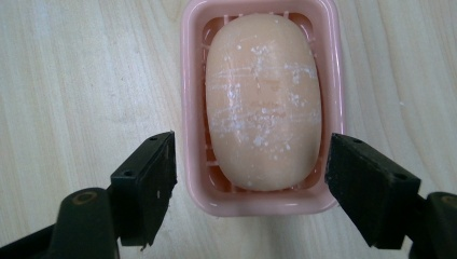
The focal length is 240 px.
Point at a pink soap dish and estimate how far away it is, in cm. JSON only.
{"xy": [225, 201], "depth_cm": 12.2}
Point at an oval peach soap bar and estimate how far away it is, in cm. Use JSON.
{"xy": [264, 94], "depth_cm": 11.1}
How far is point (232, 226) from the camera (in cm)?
15.4
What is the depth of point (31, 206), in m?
0.160
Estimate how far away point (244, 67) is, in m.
0.112
